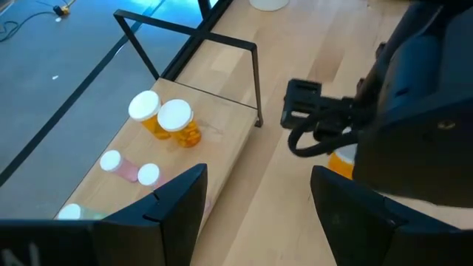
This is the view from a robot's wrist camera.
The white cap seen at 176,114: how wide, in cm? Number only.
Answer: 4.6
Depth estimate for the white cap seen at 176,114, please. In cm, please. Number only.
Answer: 31.1
